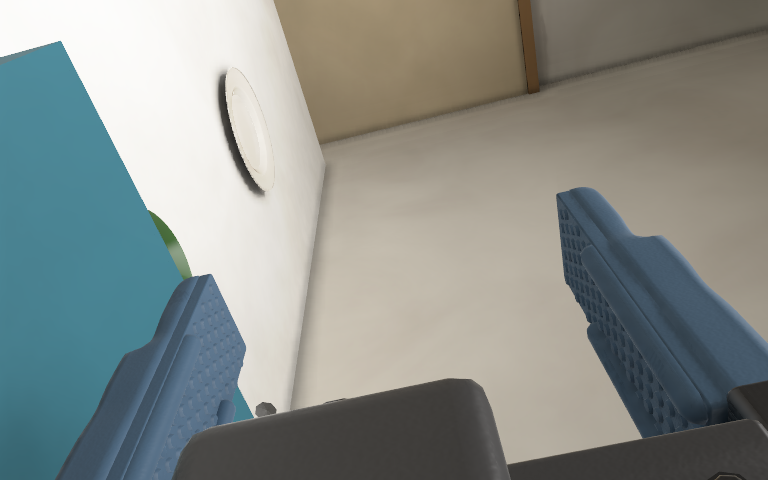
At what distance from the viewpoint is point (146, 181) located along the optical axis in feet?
2.161

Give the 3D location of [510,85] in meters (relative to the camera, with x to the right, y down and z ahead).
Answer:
(0.467, -0.570, 2.070)

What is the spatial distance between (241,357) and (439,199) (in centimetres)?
138.8

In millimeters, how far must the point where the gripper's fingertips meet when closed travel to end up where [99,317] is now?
130

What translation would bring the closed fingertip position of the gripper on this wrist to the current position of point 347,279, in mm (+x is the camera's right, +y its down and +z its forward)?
(-86, 82, 1140)

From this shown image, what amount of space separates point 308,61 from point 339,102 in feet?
0.597

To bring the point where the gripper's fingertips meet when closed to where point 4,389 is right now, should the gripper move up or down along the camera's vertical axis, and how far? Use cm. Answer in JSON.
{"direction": "down", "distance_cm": 3.5}

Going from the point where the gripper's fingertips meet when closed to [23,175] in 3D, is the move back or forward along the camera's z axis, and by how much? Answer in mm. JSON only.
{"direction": "forward", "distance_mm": 37}

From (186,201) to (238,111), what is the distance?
365mm

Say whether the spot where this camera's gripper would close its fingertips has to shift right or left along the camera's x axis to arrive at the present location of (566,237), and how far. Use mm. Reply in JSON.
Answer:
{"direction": "right", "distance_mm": 46}

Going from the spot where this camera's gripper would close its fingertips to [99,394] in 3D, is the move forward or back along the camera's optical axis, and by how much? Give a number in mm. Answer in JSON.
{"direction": "forward", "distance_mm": 51}

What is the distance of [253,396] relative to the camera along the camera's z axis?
834 millimetres

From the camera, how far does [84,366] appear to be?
204 mm

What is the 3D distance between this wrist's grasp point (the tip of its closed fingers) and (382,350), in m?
0.922

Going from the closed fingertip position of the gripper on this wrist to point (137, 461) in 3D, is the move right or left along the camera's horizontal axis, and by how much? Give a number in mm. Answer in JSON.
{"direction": "left", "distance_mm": 46}

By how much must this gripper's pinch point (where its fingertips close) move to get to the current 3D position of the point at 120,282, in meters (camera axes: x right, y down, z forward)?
(-0.114, 0.008, 0.081)

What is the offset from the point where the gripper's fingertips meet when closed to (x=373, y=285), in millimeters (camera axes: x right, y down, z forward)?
(-25, 92, 1093)

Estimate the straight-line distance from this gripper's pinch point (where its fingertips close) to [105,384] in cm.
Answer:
13.0

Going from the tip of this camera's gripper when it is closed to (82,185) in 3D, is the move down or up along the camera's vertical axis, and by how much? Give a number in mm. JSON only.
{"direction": "up", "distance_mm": 32}

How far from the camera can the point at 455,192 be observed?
1.542 m
